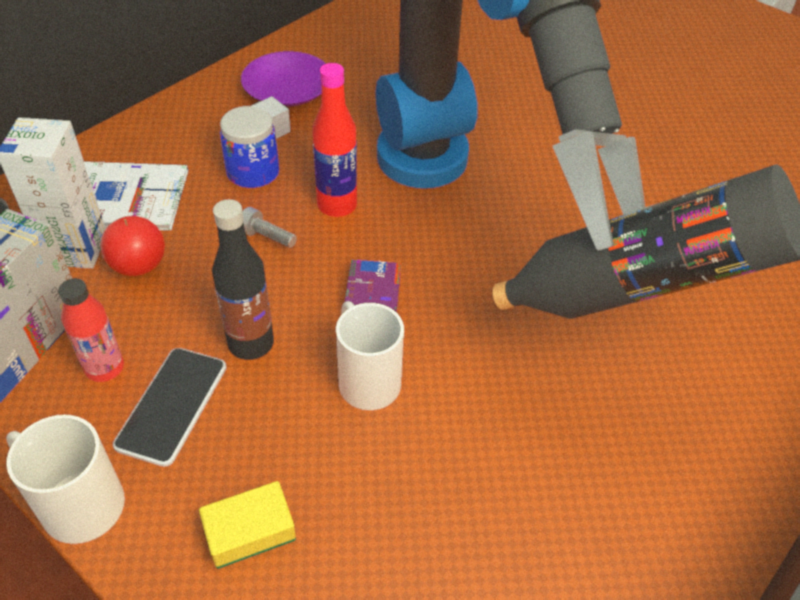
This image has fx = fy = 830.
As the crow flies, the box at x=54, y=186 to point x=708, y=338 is eighty-six centimetres.
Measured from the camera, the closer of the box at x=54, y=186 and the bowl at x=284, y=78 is the box.
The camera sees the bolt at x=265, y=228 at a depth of one hundred sixteen centimetres.
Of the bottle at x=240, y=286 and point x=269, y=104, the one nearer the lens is the bottle at x=240, y=286.
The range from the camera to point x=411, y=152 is one hundred twenty-five centimetres.
